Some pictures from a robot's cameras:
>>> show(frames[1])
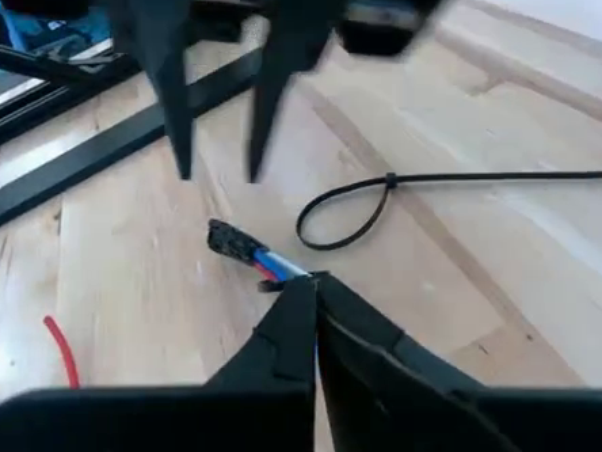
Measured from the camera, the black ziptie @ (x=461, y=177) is 9.8 in away.
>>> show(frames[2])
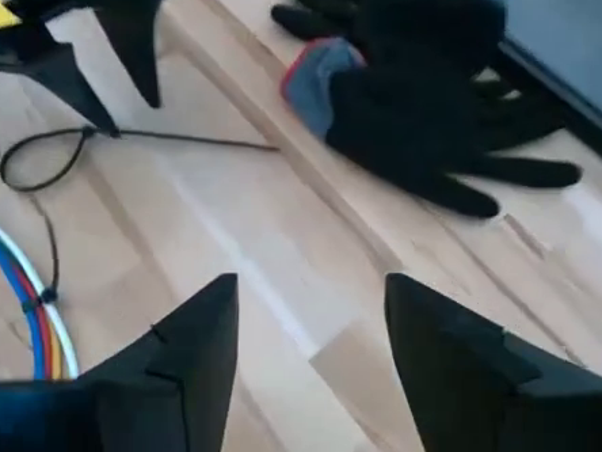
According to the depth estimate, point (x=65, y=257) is 10.5 in from the camera.
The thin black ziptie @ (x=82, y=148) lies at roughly 11.8 in from the camera.
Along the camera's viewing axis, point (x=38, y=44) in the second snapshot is 8.7 in out.
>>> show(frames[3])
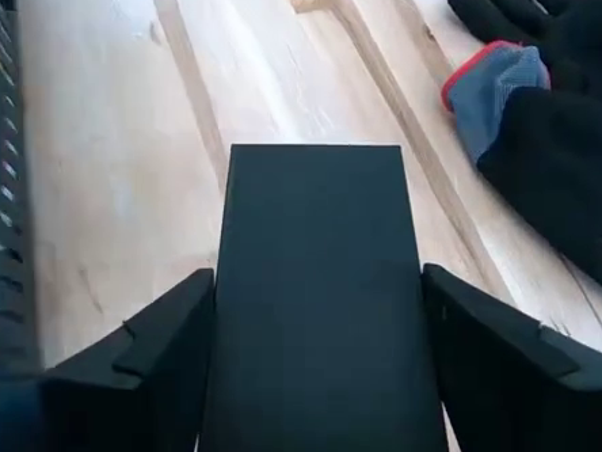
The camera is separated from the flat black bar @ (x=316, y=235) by 4.4 in.
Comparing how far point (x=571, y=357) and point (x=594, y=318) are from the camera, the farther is point (x=594, y=318).
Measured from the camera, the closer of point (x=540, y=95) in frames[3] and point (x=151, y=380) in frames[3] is point (x=151, y=380) in frames[3].
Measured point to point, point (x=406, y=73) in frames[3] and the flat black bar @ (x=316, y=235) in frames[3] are 8.6 in apart.
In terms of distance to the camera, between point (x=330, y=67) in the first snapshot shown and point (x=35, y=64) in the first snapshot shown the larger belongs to point (x=35, y=64) in the first snapshot shown.
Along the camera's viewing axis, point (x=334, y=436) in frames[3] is 3.5 in out.
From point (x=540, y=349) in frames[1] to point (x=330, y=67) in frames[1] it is 11.0 in.
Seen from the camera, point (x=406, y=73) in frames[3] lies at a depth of 11.6 in.
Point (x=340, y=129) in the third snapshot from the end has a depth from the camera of 12.3 in.
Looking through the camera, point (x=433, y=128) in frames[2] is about 12.2 in away.
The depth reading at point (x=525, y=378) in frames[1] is 6.9 in.
